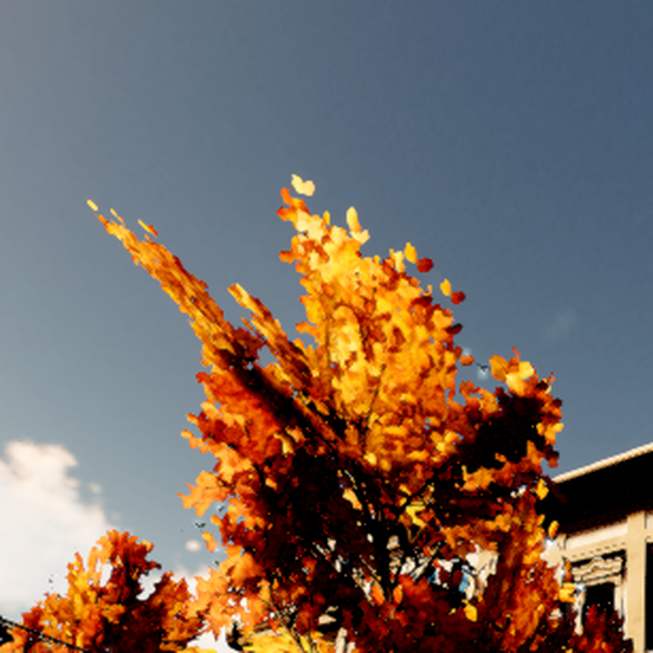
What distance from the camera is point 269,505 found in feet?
23.5

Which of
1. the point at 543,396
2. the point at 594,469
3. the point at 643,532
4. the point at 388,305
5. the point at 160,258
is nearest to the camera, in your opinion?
the point at 543,396

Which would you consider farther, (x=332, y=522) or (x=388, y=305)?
(x=332, y=522)

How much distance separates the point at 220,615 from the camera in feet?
60.6

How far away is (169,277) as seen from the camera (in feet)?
25.5

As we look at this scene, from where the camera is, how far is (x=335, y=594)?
691cm

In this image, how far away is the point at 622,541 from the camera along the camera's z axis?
32.8 ft

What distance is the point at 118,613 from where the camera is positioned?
52.3 feet

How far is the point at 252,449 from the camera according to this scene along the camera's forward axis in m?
6.98

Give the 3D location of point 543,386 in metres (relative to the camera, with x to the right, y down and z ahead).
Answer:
(1.94, 0.53, 5.86)

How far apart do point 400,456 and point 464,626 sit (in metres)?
2.01

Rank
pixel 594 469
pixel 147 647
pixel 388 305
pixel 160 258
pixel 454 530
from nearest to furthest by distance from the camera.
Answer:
pixel 388 305 → pixel 454 530 → pixel 160 258 → pixel 594 469 → pixel 147 647

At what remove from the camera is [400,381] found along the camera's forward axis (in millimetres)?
6619

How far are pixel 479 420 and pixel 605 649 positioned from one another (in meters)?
3.10

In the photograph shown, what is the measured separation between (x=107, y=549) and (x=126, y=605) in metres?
1.41

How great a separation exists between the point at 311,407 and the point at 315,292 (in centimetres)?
119

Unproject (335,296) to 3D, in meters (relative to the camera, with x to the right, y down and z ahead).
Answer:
(0.12, -0.23, 6.73)

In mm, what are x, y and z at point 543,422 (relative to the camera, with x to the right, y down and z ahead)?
(2157, 947, 6473)

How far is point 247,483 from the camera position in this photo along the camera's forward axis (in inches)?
279

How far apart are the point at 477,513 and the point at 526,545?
1.97 ft

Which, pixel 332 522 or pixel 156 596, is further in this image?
pixel 156 596

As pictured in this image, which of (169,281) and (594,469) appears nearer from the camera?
(169,281)

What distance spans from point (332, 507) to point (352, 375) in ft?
5.52
